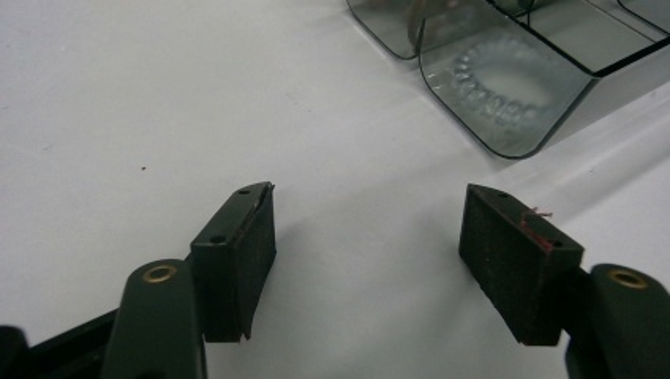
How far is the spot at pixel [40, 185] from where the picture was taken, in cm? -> 11.9
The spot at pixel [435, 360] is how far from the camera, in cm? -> 9.2
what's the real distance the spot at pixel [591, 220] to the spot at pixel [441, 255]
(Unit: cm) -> 5.3
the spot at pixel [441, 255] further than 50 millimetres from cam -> Yes.
